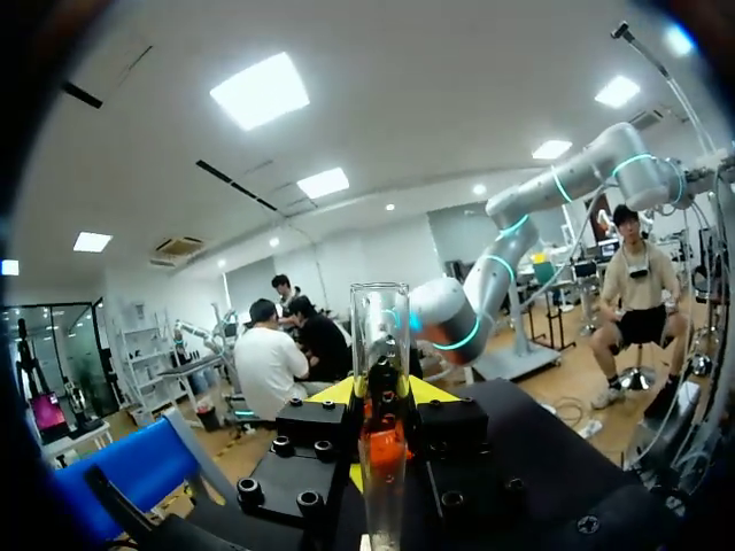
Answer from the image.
Order the spot at pixel (294, 269) and the spot at pixel (516, 168) by distance to the camera: which is closest? Looking at the spot at pixel (294, 269) and the spot at pixel (516, 168), the camera sits closer to the spot at pixel (516, 168).
Ranking the spot at pixel (360, 255) and the spot at pixel (380, 401) by distance from the camera, which comes out farther? Comparing the spot at pixel (380, 401) and the spot at pixel (360, 255), the more distant object is the spot at pixel (360, 255).
Need the closer of the spot at pixel (482, 148) and the spot at pixel (409, 202) to the camera. In the comparison between the spot at pixel (482, 148) and the spot at pixel (409, 202), the closer to the camera is the spot at pixel (482, 148).
